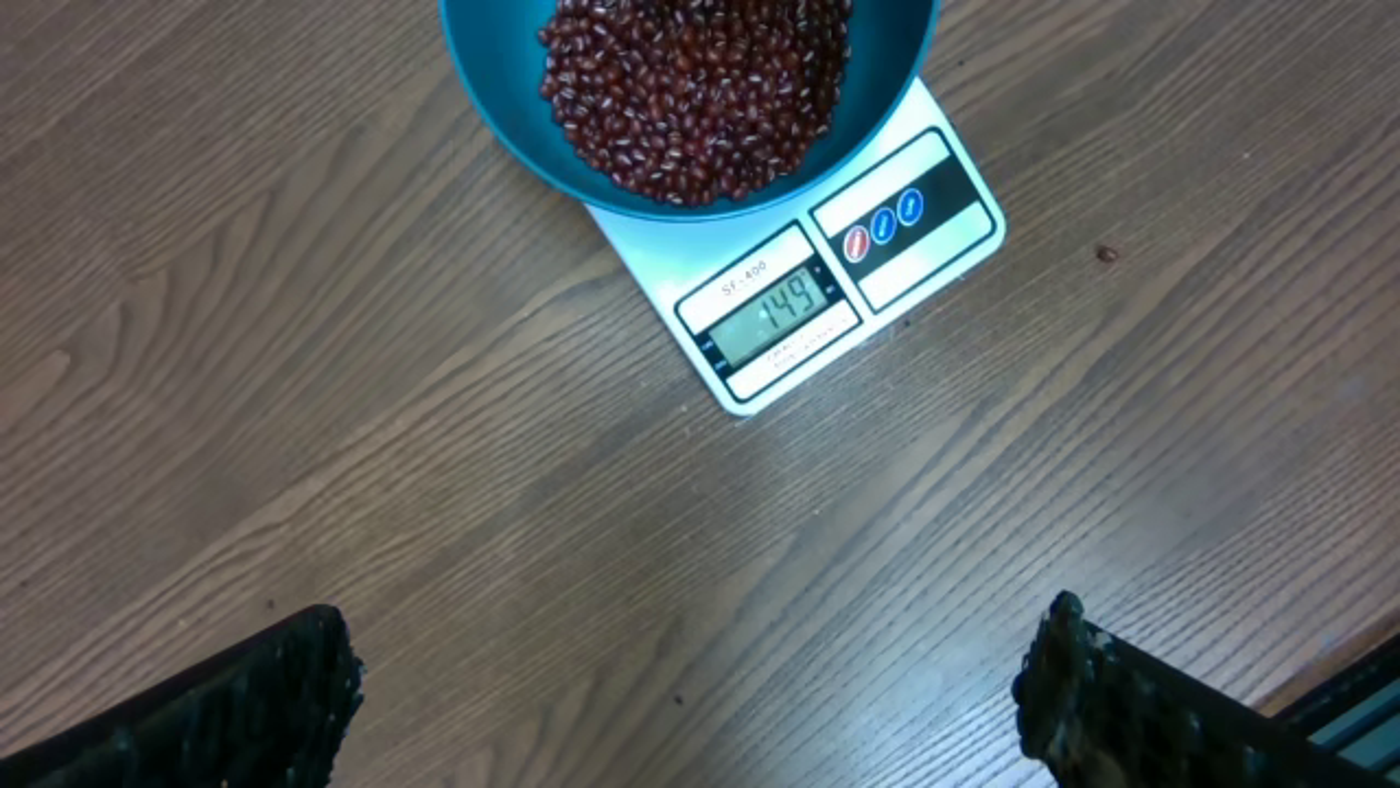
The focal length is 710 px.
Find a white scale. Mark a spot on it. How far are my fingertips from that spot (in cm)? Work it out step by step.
Where the fingertips would meet: pixel (695, 647), depth: about 9.5 cm
White scale: pixel (775, 285), depth: about 32.1 cm
Forward = object depth - fingertip depth = 32.1 - 9.5 = 22.6 cm
Right of the fingertips: about 3.4 cm
Down from the fingertips: about -8.3 cm
Distance = sqrt(forward^2 + right^2 + down^2) = sqrt(22.6^2 + 3.4^2 + (-8.3)^2) = 24.3 cm
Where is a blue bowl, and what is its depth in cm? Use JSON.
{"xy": [504, 75], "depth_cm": 27.0}
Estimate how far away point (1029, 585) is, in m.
0.340
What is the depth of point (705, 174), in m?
0.282
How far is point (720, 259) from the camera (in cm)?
31.7
